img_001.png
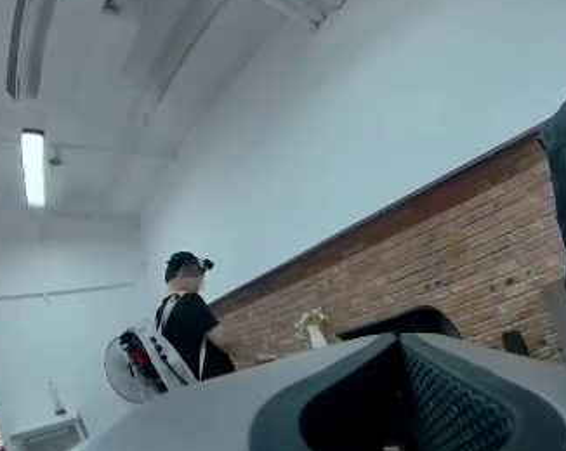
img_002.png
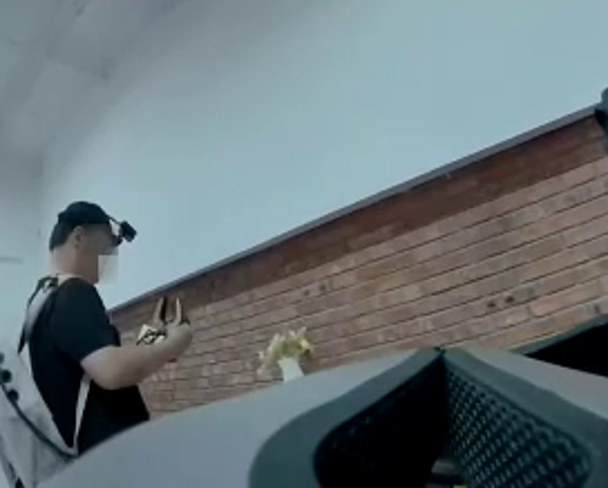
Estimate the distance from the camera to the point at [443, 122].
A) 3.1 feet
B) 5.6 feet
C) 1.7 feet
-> A
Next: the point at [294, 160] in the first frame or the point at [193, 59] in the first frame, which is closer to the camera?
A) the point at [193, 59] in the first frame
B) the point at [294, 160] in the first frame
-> B
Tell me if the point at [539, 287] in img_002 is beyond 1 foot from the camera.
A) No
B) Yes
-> B
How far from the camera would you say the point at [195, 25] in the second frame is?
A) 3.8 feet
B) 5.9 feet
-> B
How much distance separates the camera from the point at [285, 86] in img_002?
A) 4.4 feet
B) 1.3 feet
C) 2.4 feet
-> A
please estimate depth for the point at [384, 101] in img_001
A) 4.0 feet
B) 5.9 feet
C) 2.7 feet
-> A
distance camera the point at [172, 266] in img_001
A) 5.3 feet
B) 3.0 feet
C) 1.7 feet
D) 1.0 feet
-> A
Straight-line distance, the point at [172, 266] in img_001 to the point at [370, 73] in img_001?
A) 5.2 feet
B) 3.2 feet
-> A
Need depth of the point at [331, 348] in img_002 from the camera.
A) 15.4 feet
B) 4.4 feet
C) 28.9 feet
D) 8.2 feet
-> B
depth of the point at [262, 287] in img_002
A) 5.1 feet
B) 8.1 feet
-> A
